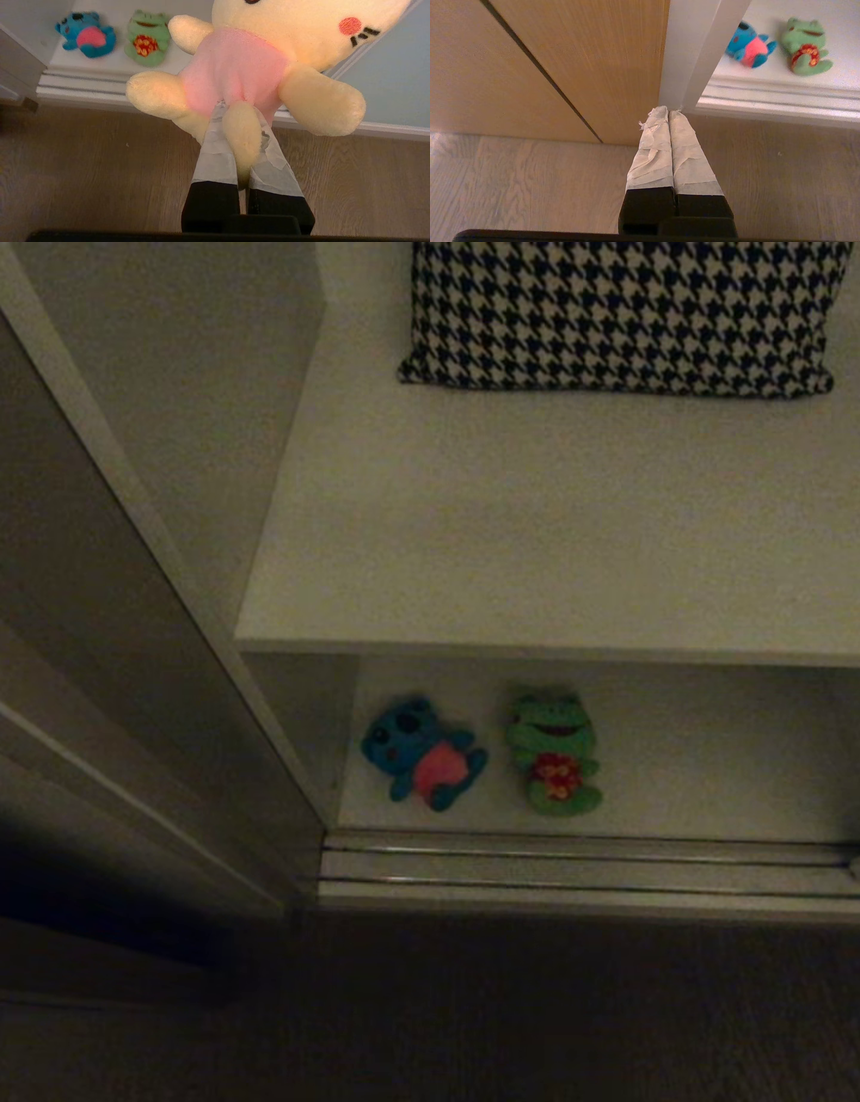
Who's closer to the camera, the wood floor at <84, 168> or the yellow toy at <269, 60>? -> The yellow toy
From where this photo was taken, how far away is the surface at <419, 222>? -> 63.5 centimetres
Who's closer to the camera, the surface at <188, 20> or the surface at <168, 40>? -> The surface at <188, 20>
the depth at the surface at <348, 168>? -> 67.5 centimetres
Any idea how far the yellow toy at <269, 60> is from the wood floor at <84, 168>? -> 68.7 centimetres
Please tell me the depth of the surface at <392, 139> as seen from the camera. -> 71.4 centimetres
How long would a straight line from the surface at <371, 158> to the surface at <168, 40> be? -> 74.6 centimetres
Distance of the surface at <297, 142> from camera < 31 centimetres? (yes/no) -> No
